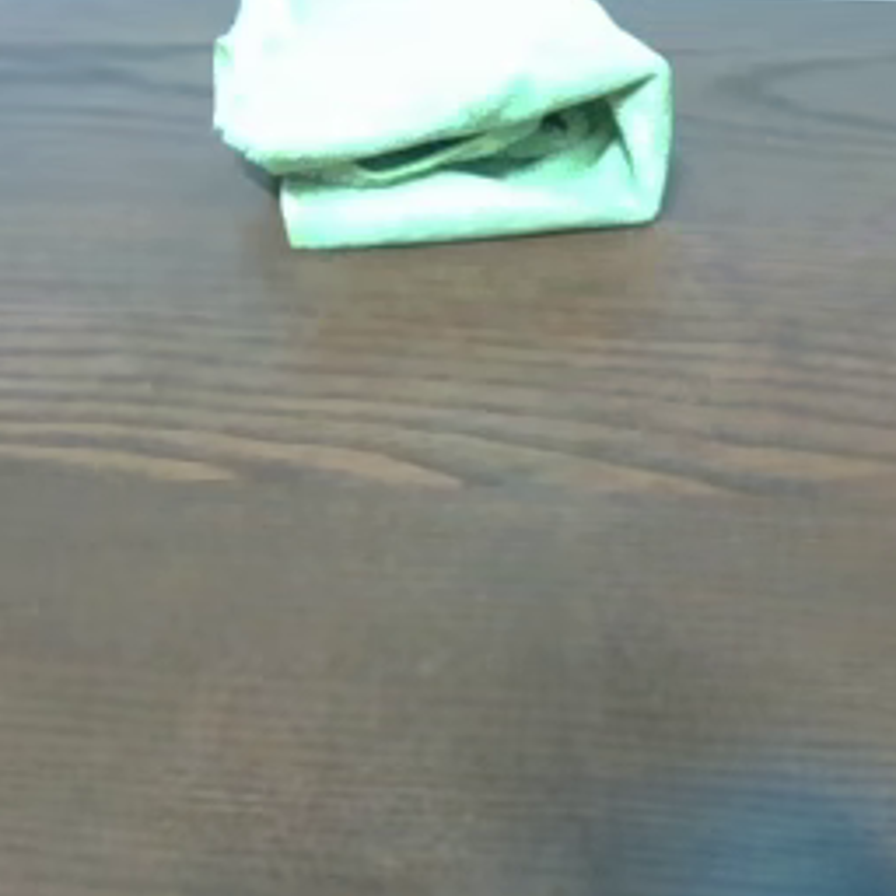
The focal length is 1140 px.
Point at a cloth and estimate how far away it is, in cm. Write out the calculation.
Pixel: (446, 106)
Opposite edges: (215, 115), (670, 115)
Span in the image = 670 - 215 = 455 px
Physical span ≈ 14.6 cm
Depth = focal length * physical span / span in the image = 1140 * 14.6 / 455 = 36.6 cm
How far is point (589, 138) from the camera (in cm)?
38.7
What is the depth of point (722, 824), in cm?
24.5
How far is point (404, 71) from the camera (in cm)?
36.6
